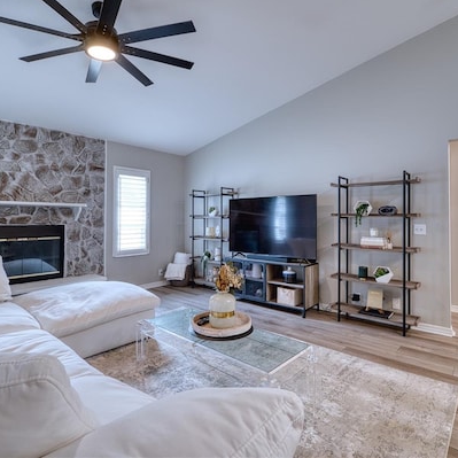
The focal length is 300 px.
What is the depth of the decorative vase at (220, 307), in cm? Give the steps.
Opposite edges: (222, 291), (222, 328)
Physical size ~ 28.3 cm
Apparent size = 328 - 291 = 37 px
Depth = focal length * physical size / apparent size = 300 * 28.3 / 37 = 229.5 cm
